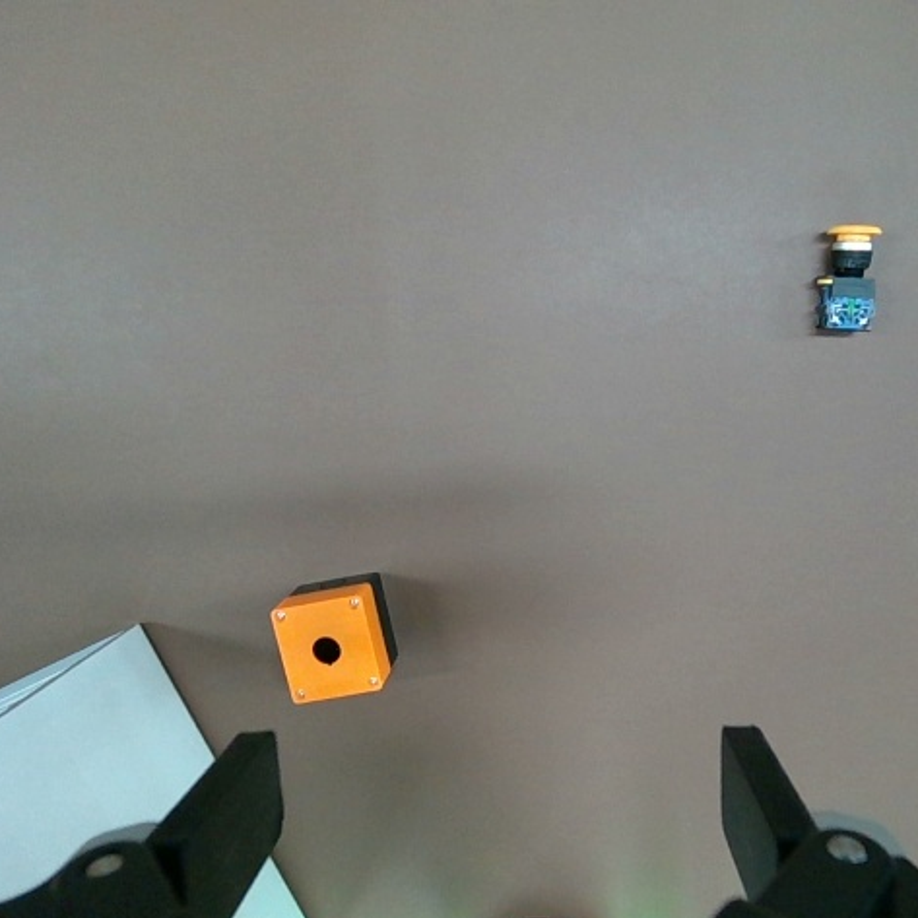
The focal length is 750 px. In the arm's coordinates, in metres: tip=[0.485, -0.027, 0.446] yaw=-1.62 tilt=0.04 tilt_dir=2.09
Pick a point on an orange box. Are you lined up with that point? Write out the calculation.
Orange box: pixel (332, 625)
Spot straight below the gripper: (551, 465)
Gap right in the image ≈ -0.166 m
Gap up in the image ≈ -0.114 m
Image right, in the arm's axes = (cos(yaw), sin(yaw)) = (cos(-1.62), sin(-1.62)) = (-0.049, -0.999)
Image up, in the arm's axes = (-sin(yaw), cos(yaw)) = (0.999, -0.049)
Move = gap right × image right + gap up × image up = -0.166 × (-0.049, -0.999) + (-0.114) × (0.999, -0.049) = (-0.106, 0.171) m
Target = tip + move = (0.485, -0.027) + (-0.106, 0.171) = (0.379, 0.144) m
Length of the move = √((-0.106)² + 0.171²) = 0.201 m
Lined up (within 0.02 m)? 0.201 ≥ 0.02, so no
